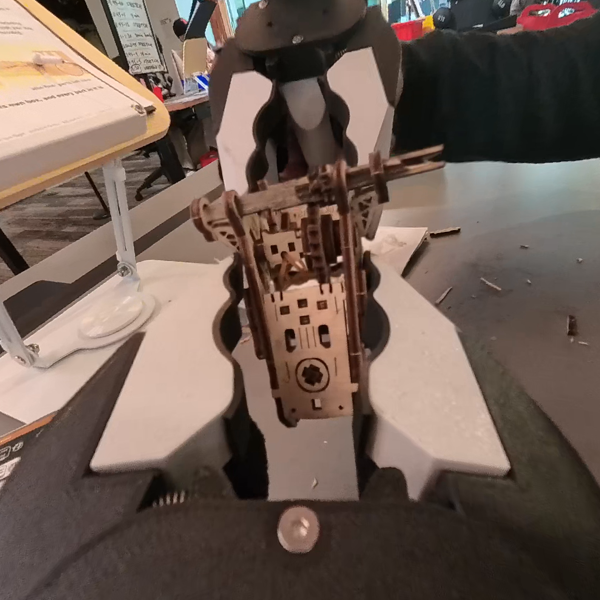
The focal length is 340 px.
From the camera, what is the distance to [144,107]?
331 millimetres

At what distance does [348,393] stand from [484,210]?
0.367m

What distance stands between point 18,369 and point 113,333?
8.9 centimetres

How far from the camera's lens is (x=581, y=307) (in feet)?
0.834

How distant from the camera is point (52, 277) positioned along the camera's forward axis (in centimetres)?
48.6

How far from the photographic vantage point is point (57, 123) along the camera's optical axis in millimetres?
265

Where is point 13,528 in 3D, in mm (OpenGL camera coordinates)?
(-44, -35, -54)

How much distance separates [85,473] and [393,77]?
0.614 ft

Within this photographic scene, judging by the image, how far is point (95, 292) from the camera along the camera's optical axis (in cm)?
41.6

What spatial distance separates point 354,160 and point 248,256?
0.068 meters

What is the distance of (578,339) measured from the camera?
232mm

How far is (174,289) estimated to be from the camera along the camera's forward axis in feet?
1.263

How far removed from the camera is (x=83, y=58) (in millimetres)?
336

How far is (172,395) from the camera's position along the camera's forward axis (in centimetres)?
7.4

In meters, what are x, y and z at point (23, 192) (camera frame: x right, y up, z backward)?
(-0.185, 0.073, -0.229)

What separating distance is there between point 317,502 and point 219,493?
1.7 centimetres

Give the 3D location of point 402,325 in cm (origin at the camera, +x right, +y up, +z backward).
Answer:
(2.8, -0.7, -9.4)
